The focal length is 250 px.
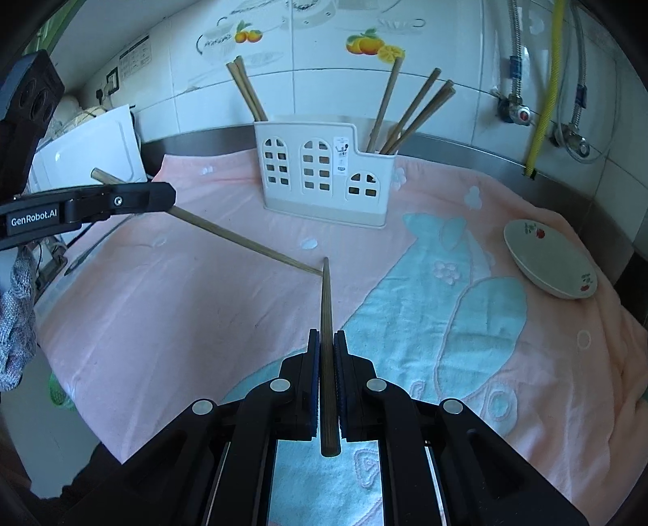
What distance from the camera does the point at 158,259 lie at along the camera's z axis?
0.962 feet

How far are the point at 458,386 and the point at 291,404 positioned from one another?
0.547 ft

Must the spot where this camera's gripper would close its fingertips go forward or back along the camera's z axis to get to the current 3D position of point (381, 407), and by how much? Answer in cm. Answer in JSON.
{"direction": "back", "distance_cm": 6.1}

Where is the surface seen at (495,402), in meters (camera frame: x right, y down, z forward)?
(0.147, 0.109, 0.155)

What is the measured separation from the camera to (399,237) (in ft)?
1.06

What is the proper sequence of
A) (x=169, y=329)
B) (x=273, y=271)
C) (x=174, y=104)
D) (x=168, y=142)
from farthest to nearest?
1. (x=168, y=142)
2. (x=174, y=104)
3. (x=273, y=271)
4. (x=169, y=329)

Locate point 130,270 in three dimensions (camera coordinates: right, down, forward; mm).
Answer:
(-275, -6, 277)

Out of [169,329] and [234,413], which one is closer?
[234,413]

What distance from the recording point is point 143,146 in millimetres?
512

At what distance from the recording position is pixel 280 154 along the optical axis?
305 millimetres

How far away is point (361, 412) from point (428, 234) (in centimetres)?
31.1

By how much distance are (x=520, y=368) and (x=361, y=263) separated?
21.1cm

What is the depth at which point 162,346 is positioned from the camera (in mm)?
200

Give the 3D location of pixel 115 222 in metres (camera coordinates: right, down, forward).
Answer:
(-0.438, -0.111, 0.380)

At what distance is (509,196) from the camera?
0.33 metres

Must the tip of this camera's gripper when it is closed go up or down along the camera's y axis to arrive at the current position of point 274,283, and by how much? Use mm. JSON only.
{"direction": "up", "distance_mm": 28}

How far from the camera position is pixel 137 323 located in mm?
217

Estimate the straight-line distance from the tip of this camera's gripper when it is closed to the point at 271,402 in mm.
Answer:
63

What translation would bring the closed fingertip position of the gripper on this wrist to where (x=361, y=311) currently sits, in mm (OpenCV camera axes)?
(35, -2, 105)

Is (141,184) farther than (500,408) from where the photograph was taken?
No

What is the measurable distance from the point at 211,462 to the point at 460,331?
229mm

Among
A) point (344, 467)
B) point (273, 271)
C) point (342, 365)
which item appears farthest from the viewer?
point (273, 271)

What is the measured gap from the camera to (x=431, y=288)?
10.01 inches

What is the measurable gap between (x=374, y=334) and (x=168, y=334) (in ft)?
0.66

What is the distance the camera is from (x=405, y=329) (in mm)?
216

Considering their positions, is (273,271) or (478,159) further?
(478,159)

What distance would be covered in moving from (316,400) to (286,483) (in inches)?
4.41
